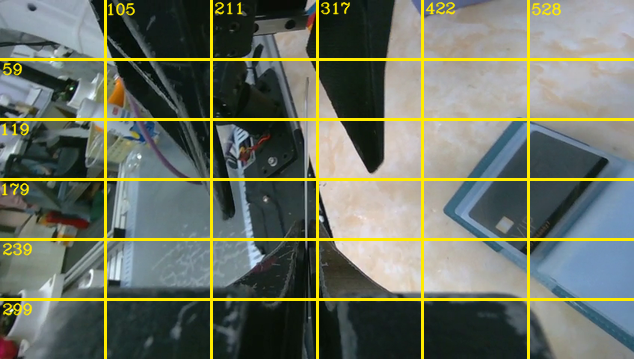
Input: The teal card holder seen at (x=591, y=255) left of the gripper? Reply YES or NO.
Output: NO.
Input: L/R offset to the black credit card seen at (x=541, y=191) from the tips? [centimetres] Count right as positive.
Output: +17.2
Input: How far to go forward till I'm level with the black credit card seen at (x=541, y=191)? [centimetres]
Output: 6.9
